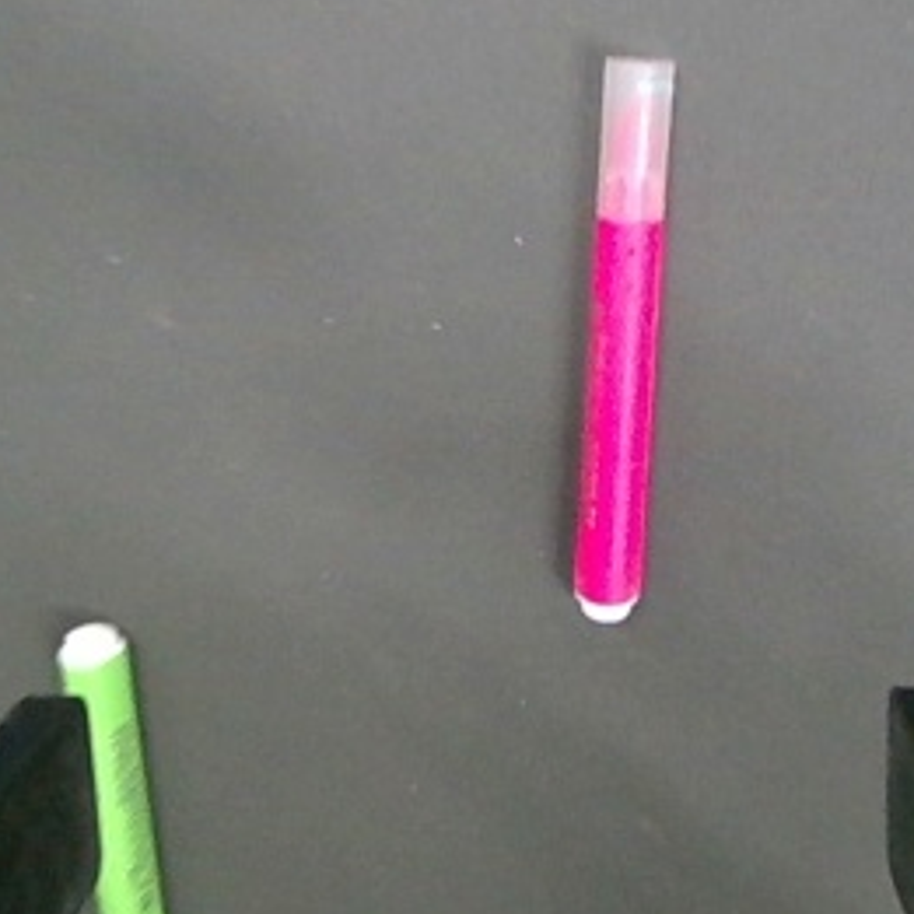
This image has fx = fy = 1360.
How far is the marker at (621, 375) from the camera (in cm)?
32.5
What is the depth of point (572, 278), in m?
0.318
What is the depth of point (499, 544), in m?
0.333
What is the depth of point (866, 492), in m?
0.326
